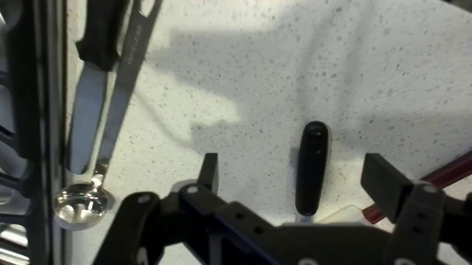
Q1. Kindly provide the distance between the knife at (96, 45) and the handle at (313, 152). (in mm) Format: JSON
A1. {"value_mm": 226}

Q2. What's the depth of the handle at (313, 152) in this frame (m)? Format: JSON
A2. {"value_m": 0.258}

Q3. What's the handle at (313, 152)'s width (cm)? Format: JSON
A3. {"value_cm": 2.7}

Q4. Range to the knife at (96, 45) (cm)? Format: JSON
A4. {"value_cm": 24.9}

